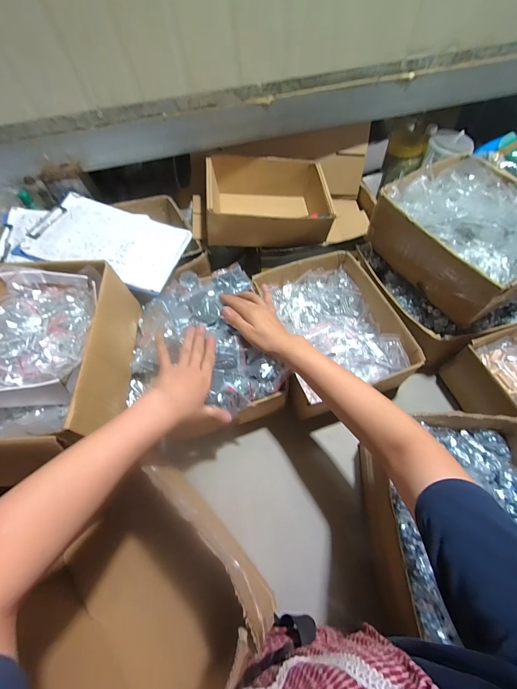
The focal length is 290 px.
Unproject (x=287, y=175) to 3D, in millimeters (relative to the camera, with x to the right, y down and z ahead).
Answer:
(81, -466, 816)

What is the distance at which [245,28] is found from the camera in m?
0.543

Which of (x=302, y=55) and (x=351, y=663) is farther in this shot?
(x=302, y=55)

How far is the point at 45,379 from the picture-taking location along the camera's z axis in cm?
44.6

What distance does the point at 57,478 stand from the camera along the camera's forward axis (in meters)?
0.270

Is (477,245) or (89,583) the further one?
(477,245)

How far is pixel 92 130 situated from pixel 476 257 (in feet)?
2.681

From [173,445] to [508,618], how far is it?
526mm

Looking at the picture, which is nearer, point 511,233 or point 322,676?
point 322,676

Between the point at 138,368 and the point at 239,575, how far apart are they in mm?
356

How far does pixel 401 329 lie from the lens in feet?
1.952

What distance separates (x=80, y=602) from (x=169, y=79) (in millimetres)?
958

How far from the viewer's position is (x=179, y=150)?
2.266 ft

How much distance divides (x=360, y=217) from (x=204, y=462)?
29.71 inches

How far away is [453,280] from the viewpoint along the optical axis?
54.5 centimetres

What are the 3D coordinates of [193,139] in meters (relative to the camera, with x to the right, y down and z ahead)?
(-0.149, -0.468, 0.674)

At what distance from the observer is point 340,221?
0.844 meters

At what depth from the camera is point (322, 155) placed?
800mm

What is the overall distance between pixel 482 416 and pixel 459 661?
39.5 cm

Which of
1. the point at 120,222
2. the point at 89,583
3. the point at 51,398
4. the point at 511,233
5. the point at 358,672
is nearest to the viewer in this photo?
the point at 358,672

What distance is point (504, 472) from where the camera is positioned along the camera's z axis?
47.4 centimetres

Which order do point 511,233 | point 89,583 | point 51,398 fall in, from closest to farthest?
point 51,398
point 89,583
point 511,233

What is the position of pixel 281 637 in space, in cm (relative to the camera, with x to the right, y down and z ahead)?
(3.3, 41.9, 41.9)
